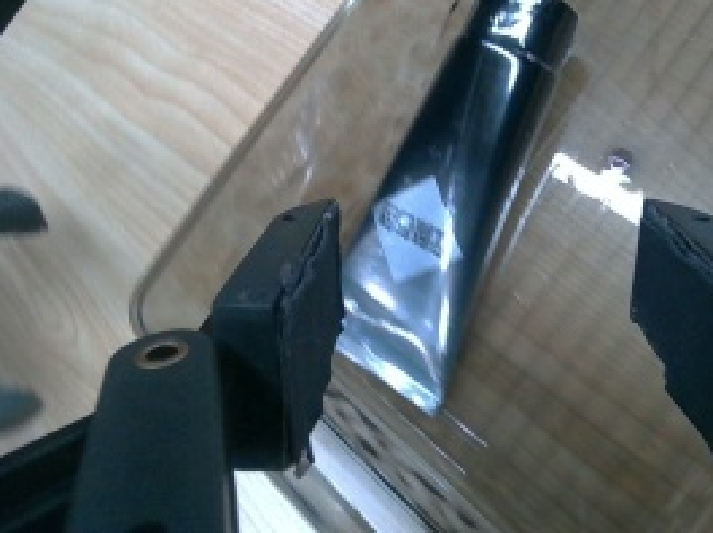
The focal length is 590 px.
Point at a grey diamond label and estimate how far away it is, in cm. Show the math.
Pixel: (413, 216)
Opposite edges: (402, 193), (429, 269)
Apparent size = sqrt((429 - 402)^2 + (269 - 193)^2) = 81 px
Real size: about 2.7 cm
Depth = focal length * real size / apparent size = 590 * 2.7 / 81 = 19.7 cm
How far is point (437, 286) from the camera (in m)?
0.197
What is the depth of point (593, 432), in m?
0.191
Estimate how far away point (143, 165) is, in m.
0.280
